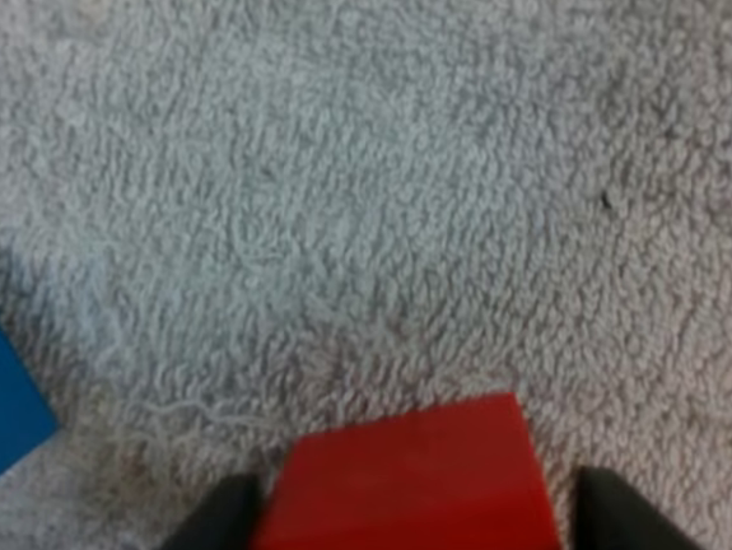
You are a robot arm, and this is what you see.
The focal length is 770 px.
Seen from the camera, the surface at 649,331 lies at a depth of 5.2 inches.
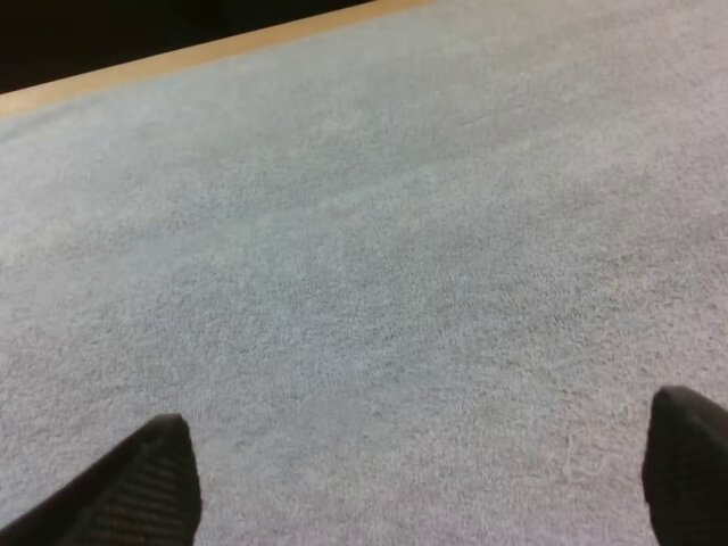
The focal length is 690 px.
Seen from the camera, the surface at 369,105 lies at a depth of 22.7 inches.
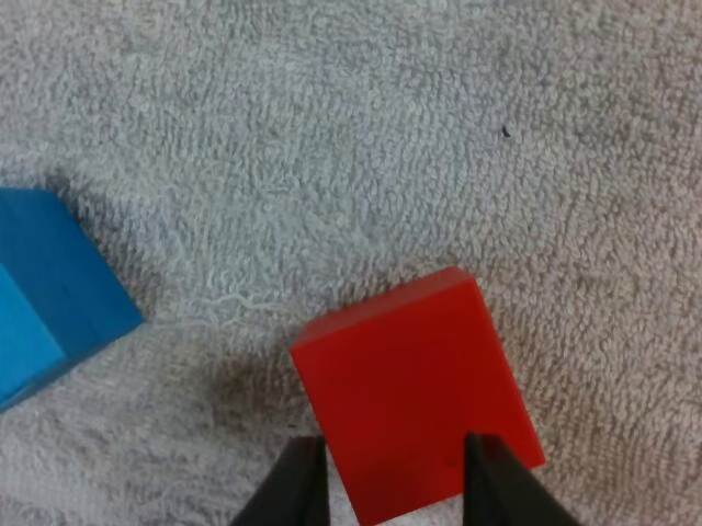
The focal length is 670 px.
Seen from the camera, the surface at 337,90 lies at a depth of 6.4 inches.
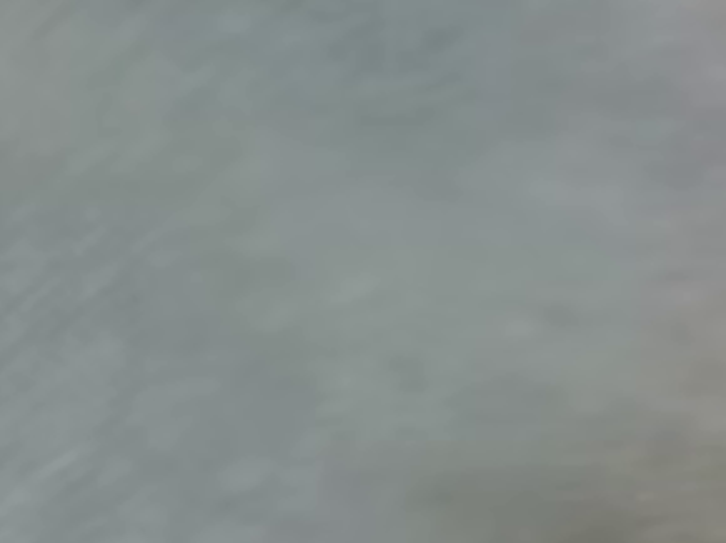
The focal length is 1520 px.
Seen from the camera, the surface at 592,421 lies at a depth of 11.5 inches.
